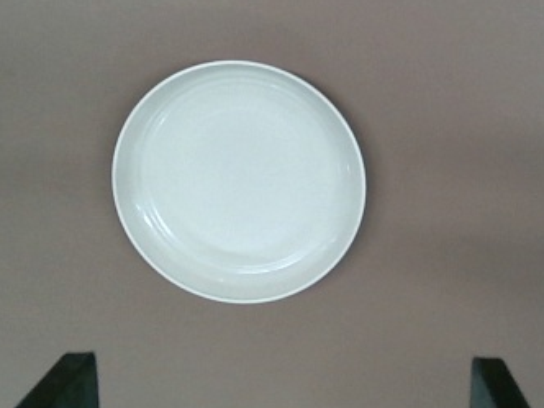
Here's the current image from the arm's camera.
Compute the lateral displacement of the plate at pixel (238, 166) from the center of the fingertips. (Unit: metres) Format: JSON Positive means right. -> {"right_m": -0.061}
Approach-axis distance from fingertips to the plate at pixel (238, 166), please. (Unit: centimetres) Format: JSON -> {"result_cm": 35.0}
